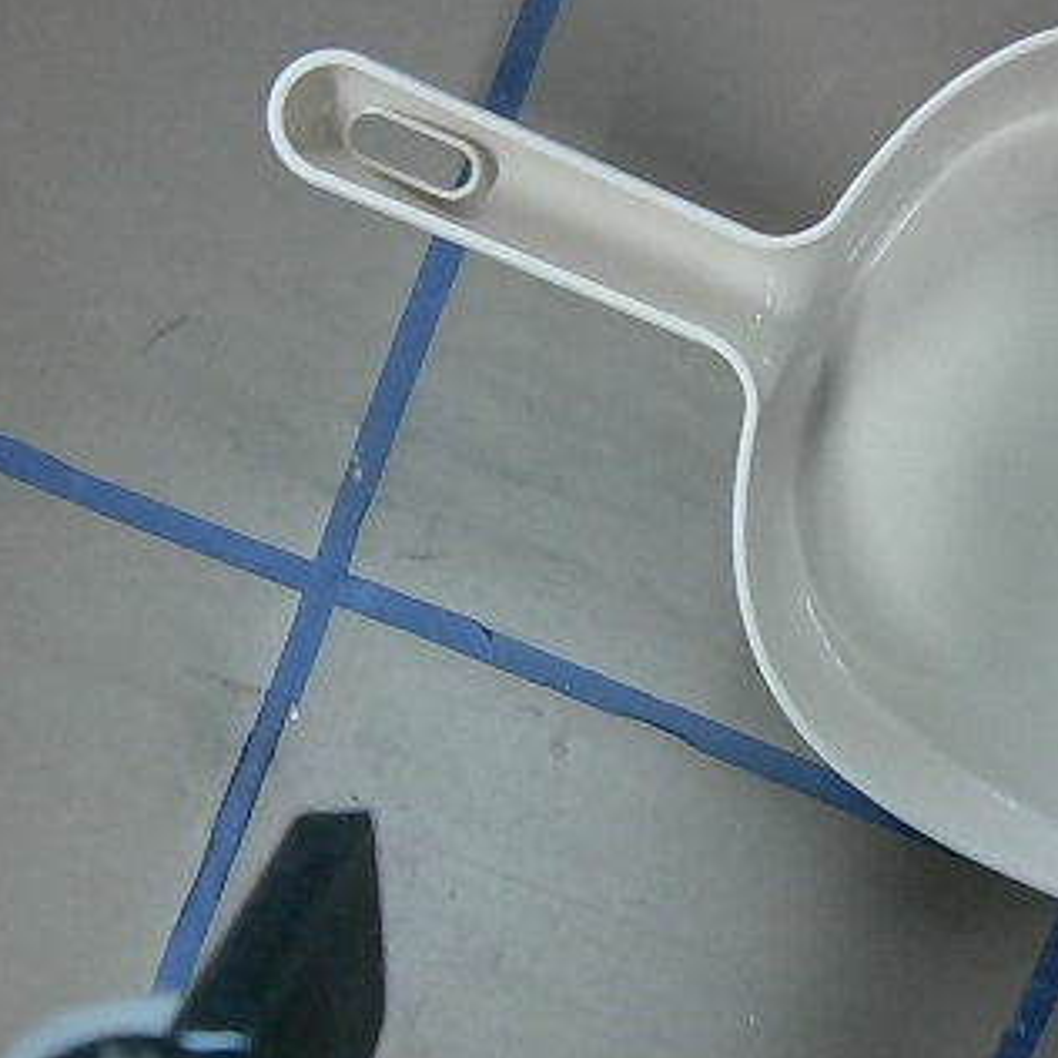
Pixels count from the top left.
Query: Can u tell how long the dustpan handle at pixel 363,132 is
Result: 16.0 cm.
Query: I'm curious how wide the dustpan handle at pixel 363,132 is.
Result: 3.5 cm.
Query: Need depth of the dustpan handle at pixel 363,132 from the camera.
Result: 44.5 cm.
